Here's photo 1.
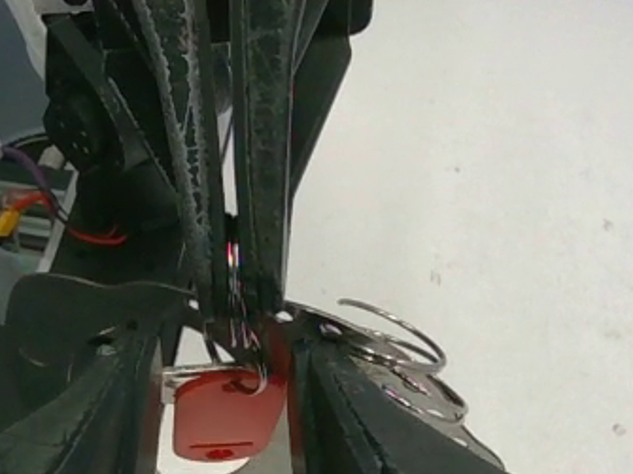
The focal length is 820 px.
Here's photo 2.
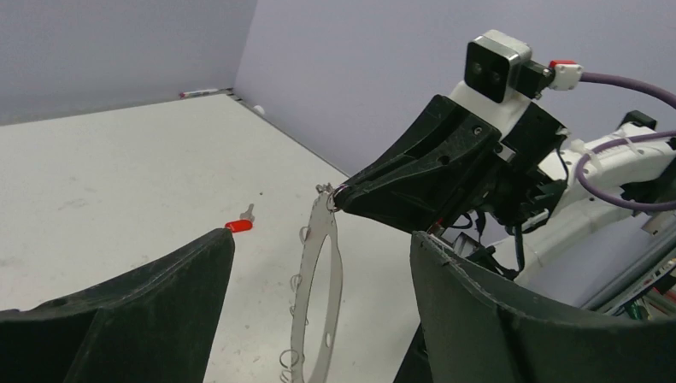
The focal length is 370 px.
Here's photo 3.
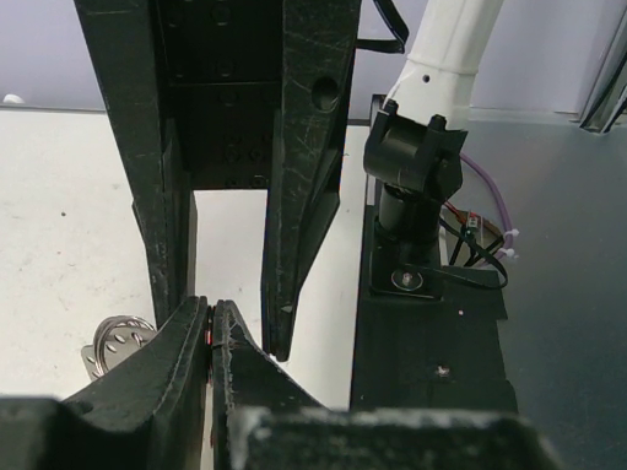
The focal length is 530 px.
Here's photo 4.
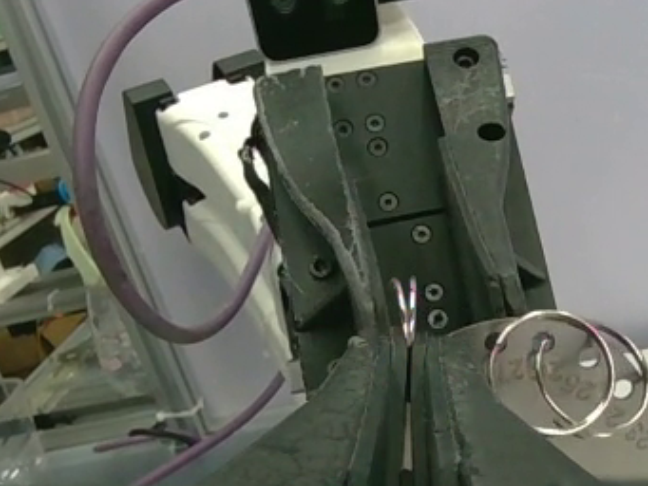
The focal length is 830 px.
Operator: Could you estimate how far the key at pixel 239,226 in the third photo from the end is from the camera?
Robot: About 61.1 cm
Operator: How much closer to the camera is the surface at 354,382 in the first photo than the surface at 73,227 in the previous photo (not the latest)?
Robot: 49.2 cm
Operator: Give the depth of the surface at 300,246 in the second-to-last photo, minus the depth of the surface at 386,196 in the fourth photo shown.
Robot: -9.0 cm
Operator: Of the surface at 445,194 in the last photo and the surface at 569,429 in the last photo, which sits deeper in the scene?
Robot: The surface at 445,194 in the last photo
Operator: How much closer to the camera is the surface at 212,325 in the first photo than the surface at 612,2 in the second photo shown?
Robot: 50.6 cm
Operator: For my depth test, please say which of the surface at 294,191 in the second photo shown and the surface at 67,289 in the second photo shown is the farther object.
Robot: The surface at 294,191 in the second photo shown
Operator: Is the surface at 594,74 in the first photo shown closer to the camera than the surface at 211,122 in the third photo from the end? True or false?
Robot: True
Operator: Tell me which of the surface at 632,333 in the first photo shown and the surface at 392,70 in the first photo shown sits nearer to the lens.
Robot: The surface at 632,333 in the first photo shown
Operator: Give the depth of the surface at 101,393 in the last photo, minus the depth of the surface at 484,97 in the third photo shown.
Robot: 17.6 cm
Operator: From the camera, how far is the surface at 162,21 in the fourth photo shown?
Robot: About 70.4 cm
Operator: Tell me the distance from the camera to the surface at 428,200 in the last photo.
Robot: About 24.7 cm
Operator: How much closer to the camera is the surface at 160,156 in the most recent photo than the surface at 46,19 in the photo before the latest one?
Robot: 26.1 cm
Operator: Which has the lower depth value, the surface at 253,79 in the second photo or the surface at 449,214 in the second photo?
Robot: The surface at 449,214 in the second photo
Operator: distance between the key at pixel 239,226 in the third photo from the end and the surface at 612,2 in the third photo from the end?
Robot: About 74.5 cm
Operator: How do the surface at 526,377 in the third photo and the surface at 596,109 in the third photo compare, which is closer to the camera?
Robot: The surface at 526,377 in the third photo
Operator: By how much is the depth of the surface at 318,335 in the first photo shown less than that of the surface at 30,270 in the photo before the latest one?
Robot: 41.1 cm
